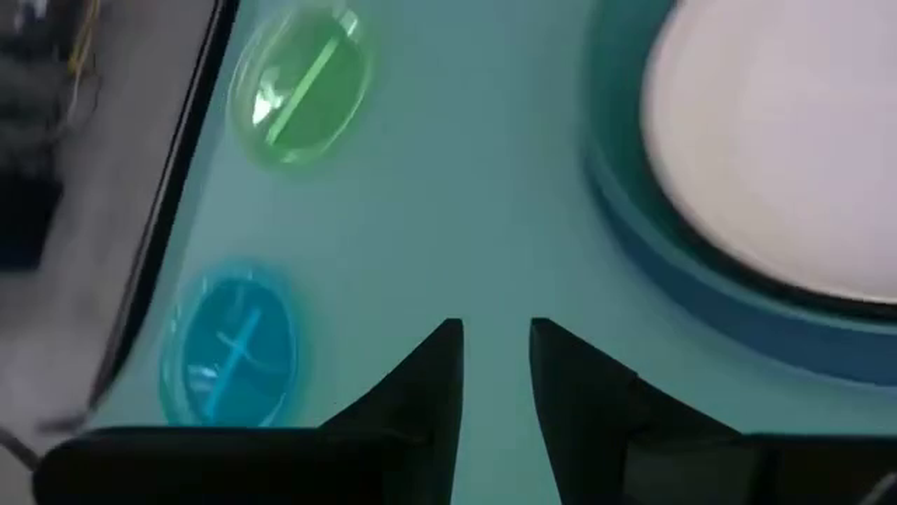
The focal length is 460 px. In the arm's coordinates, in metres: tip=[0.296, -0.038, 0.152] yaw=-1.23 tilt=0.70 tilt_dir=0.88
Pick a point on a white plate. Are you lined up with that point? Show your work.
White plate: at (771, 104)
Spot straight below the gripper: (589, 352)
Error right in the picture ≈ 0.100 m
Error up in the picture ≈ 0.116 m
Picture right, in the arm's axes = (cos(yaw), sin(yaw)) = (cos(-1.23), sin(-1.23)) = (0.334, -0.942)
Picture up, in the arm's axes = (-sin(yaw), cos(yaw)) = (0.942, 0.334)
Move = error right · picture right + error up · picture up = 0.100 · (0.334, -0.942) + 0.116 · (0.942, 0.334) = (0.143, -0.055) m
Goal = tip + move = (0.296, -0.038) + (0.143, -0.055) = (0.439, -0.093) m
Distance to move = √(0.143² + (-0.055)²) = 0.153 m
Lined up (within 0.02 m)? 0.153 ≥ 0.02, so no
